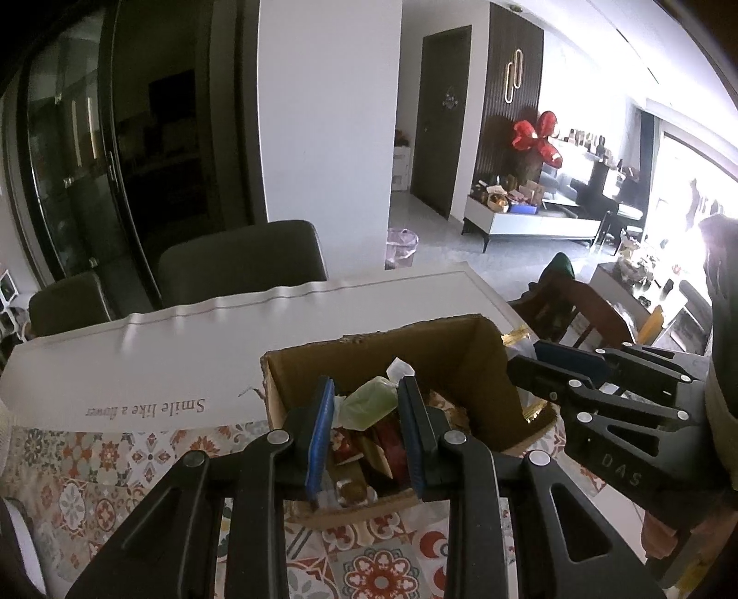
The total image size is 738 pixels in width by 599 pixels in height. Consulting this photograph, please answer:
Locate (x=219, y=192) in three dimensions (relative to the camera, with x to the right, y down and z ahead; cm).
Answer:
(-72.2, -60.0, 117.8)

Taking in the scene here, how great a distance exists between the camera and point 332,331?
47.4cm

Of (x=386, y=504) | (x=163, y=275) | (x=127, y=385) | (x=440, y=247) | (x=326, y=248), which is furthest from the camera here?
(x=440, y=247)

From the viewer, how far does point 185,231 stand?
1.23 meters

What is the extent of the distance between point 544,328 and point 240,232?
0.76 meters

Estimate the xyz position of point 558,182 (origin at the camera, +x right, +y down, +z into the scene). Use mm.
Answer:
(2090, -1424, 2316)

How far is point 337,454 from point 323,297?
1.044 ft

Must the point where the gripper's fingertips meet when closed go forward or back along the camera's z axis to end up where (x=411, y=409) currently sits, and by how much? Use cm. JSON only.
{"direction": "back", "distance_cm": 3.2}

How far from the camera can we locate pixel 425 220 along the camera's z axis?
2676 mm

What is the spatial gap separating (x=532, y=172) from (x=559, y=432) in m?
2.54

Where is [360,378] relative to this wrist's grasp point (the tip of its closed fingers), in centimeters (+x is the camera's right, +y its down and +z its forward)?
(-0.5, 3.2, 16.1)

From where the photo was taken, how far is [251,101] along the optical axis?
802mm

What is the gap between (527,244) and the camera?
7.998 ft

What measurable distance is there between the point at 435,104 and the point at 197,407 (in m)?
3.23

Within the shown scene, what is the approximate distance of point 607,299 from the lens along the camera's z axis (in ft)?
4.52

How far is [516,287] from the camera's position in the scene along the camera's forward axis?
1860mm

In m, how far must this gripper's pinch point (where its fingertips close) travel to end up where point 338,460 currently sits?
0.20

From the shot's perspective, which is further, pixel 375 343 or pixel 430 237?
pixel 430 237

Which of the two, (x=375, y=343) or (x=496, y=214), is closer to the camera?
(x=375, y=343)

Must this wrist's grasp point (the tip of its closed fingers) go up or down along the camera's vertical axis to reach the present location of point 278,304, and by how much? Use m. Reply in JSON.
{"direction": "up", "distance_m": 0.051}

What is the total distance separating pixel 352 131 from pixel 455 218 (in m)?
1.79

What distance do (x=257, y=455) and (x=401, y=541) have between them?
0.27 meters

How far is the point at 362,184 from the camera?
47.50 inches

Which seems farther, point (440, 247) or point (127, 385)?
point (440, 247)

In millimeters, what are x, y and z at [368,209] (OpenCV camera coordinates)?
(12, -500, 1303)

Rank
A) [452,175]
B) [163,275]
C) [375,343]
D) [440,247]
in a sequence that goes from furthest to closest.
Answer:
[452,175] > [440,247] > [163,275] > [375,343]

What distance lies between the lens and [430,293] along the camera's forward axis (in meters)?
0.56
